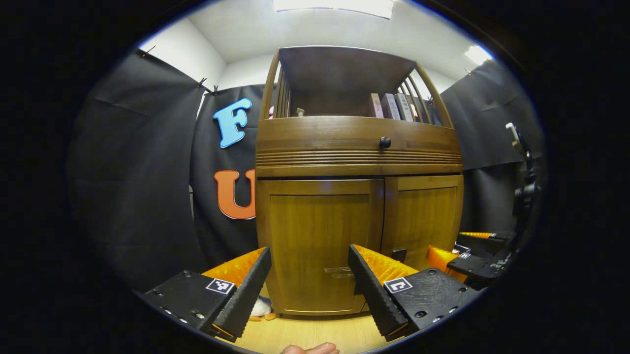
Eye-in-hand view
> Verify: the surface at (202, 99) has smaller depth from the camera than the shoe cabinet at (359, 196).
No
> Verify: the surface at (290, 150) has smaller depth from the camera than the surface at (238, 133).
Yes
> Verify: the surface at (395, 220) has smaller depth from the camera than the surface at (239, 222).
Yes
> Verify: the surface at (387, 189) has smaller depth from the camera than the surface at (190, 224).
Yes
